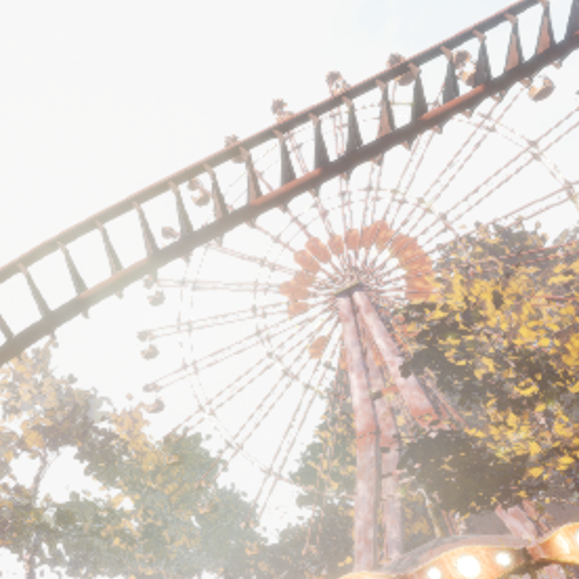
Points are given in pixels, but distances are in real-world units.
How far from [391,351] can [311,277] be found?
466 inches

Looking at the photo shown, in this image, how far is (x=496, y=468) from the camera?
110 ft

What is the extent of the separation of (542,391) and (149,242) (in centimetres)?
2416

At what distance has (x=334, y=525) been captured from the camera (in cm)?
5893

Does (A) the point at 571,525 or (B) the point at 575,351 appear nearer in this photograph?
(A) the point at 571,525

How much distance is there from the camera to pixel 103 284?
13.7 meters

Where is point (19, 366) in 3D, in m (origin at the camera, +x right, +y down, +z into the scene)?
(-28.48, 8.15, 66.06)

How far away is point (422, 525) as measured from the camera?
195ft

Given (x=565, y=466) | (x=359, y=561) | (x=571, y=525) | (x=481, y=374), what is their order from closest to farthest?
(x=571, y=525) < (x=565, y=466) < (x=481, y=374) < (x=359, y=561)

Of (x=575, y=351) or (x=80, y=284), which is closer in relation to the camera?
(x=80, y=284)

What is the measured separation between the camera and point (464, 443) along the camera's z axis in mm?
34939

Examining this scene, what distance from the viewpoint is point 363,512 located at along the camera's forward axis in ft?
159

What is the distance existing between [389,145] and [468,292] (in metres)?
22.2

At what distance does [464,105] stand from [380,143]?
2277 mm

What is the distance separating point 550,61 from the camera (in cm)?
1798

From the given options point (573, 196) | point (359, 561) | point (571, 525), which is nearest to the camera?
point (571, 525)

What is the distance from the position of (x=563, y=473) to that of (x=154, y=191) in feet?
105

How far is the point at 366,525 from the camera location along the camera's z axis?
48187 mm

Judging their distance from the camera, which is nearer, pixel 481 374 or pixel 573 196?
pixel 481 374

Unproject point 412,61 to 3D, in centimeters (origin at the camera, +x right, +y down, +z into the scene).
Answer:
(254, -512, 1663)

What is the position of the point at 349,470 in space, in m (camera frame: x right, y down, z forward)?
(4.79, 16.68, 62.85)

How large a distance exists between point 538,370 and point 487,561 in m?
20.7

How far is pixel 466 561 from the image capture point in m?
12.2
